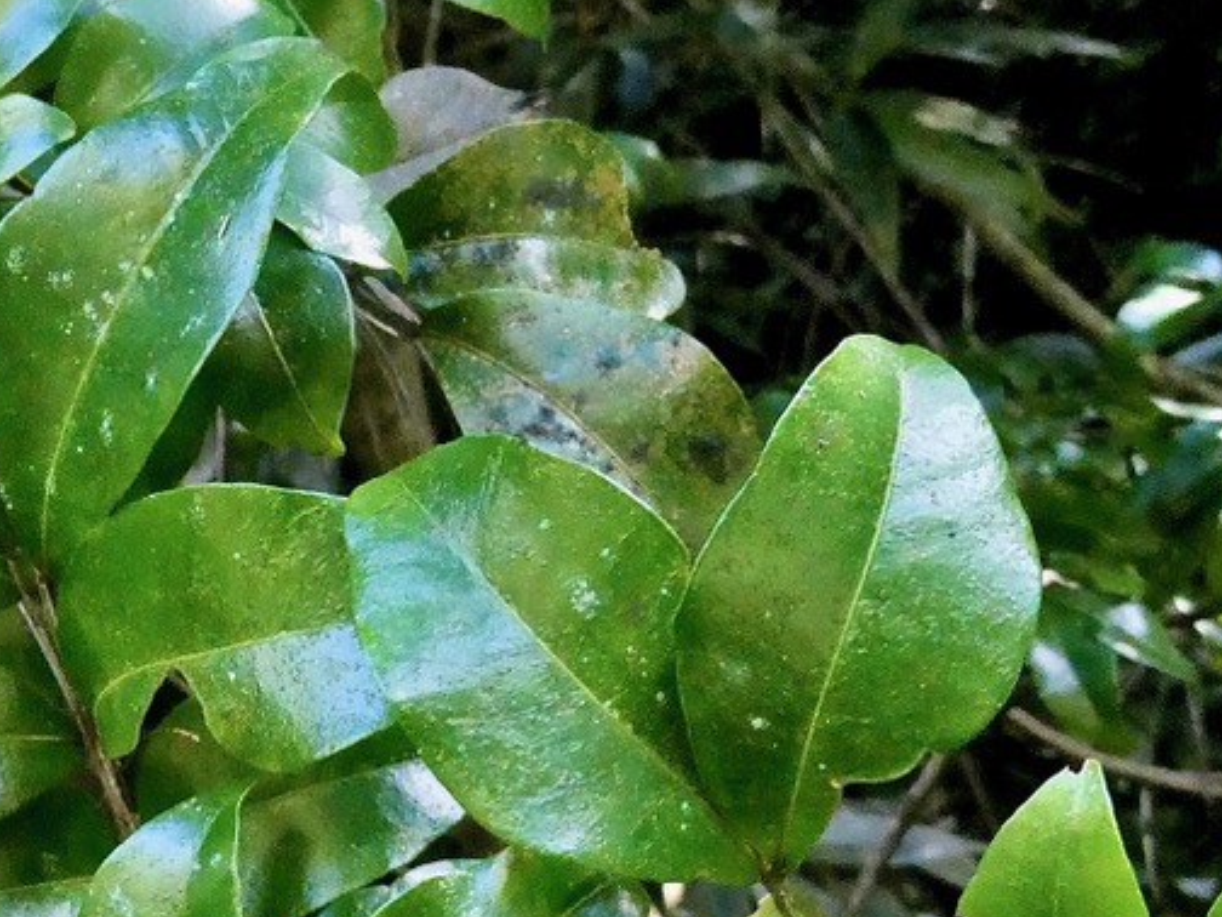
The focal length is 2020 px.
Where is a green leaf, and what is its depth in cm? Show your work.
Pixel: (852, 597)
Opposite edges: (760, 852), (939, 360)
Size in pixels = √((939 - 760)² + (852 - 360)²) = 524 px
Physical size ≈ 7.6 cm
Depth = focal length · physical size / size in pixels = 2020 · 7.6 / 524 = 29.3 cm
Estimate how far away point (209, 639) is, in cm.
34.3
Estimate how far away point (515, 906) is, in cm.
32.4
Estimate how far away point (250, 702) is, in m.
0.339
